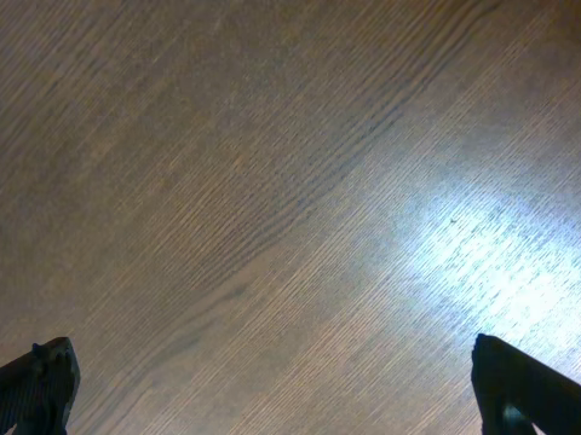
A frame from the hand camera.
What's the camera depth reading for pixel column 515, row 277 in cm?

31.1

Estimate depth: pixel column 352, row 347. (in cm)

30.1

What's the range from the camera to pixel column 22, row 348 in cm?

26.5

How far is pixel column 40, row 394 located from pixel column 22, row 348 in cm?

24.0

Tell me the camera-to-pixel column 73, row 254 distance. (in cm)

26.1

